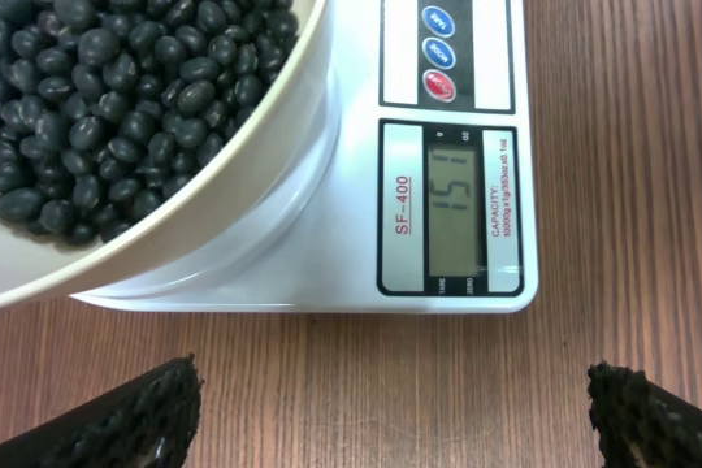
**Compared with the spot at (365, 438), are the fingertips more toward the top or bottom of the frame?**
top

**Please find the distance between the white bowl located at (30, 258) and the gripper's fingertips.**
119 mm

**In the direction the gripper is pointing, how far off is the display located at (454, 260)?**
67 mm

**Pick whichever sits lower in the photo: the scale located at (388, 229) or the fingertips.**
the fingertips

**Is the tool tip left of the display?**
yes

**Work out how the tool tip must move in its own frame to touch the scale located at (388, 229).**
6 mm left, then 5 mm up, then 70 mm forward

